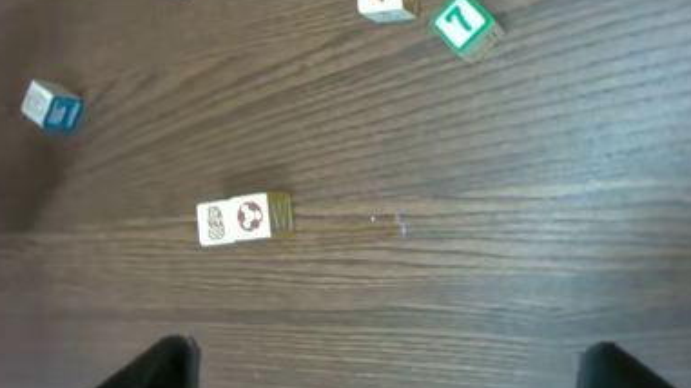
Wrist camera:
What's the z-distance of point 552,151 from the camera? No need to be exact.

About 13 inches

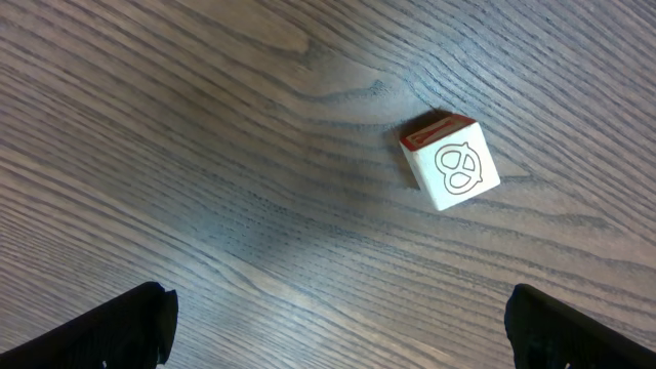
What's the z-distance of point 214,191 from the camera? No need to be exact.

About 7 inches

